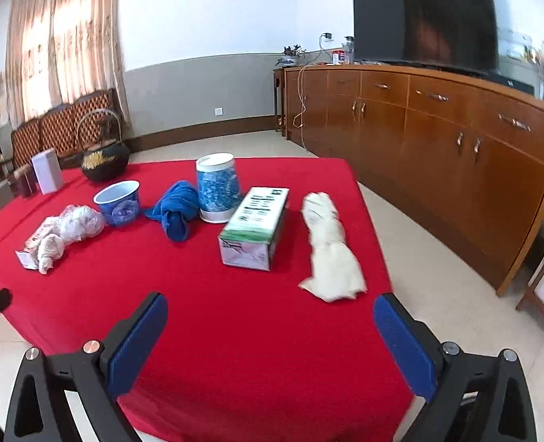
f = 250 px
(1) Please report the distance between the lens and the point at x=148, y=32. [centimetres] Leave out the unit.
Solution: 181.3
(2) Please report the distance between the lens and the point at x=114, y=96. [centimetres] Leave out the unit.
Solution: 198.9
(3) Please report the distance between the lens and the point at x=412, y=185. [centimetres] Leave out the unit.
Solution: 108.8
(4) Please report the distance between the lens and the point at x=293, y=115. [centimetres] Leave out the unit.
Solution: 216.6
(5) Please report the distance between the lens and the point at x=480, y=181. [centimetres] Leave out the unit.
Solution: 70.1
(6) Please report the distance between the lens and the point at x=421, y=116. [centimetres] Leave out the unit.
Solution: 91.1
